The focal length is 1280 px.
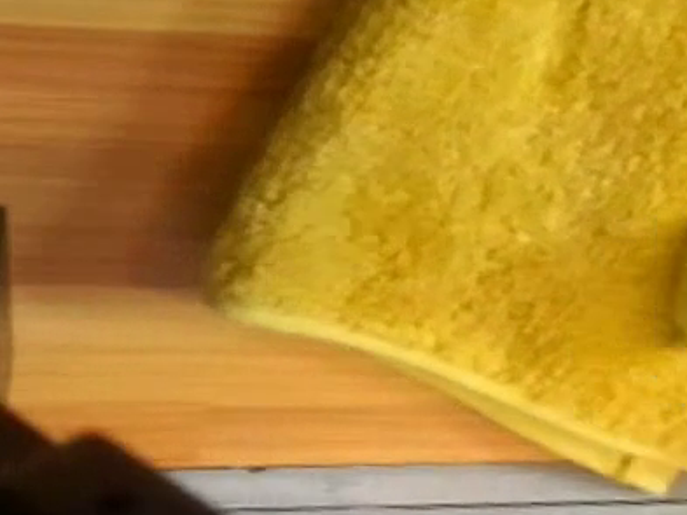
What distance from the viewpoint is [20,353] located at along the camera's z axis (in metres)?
0.277

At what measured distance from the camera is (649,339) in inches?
12.11

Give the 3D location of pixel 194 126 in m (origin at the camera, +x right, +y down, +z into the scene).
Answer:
(-0.031, -0.027, 0.262)

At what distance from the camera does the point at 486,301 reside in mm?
292

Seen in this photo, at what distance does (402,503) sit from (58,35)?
141mm

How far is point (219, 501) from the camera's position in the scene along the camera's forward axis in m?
0.301

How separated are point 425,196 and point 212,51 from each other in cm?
5.4

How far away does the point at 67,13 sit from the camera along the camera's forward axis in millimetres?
242

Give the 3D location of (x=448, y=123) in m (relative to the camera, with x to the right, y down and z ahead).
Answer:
(0.021, -0.027, 0.262)

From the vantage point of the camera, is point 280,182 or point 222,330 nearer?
point 280,182

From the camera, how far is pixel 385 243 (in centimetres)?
27.4

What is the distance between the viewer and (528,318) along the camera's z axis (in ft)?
0.971

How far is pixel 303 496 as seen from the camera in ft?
1.010

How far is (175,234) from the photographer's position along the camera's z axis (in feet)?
0.897

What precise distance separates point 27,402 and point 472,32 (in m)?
0.126

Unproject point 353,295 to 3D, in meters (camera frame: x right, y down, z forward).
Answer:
(0.002, 0.008, 0.276)

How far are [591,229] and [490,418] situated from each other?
2.12 inches

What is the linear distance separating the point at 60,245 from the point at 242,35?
0.193ft

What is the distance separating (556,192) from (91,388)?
0.361 ft
